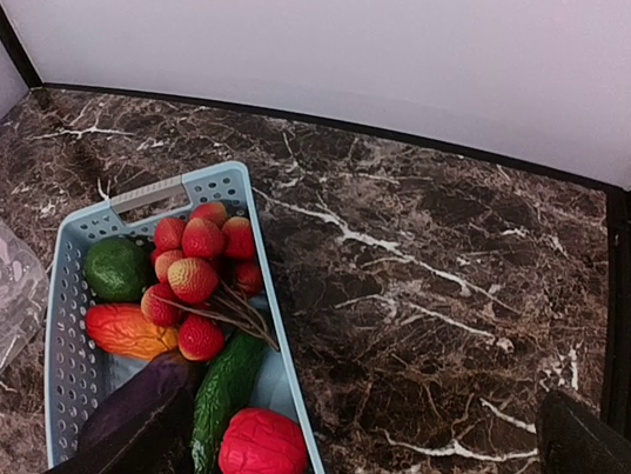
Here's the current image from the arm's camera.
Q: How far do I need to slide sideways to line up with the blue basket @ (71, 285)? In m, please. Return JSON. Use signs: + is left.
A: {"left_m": 0.283}
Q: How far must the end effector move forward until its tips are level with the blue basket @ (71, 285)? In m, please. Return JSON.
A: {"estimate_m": 0.188}
